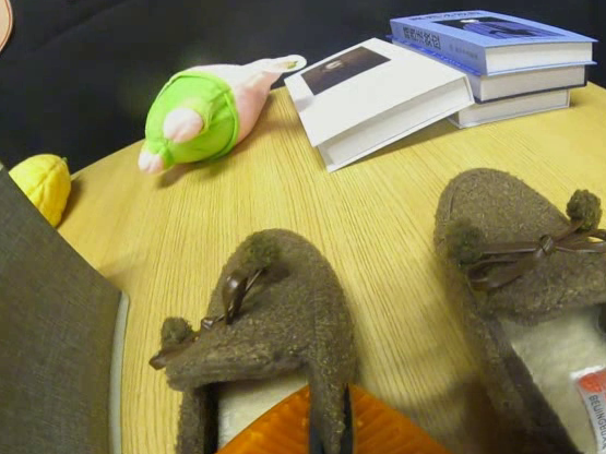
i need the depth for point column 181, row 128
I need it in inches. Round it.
Approx. 13 inches
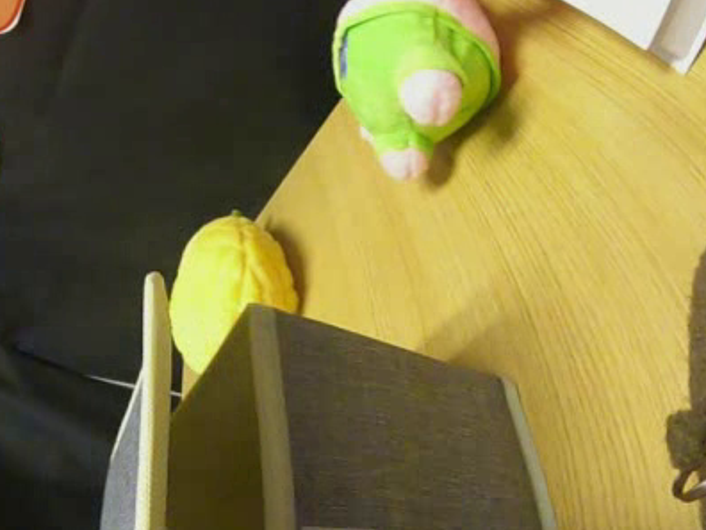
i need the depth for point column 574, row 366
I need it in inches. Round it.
Approx. 12 inches
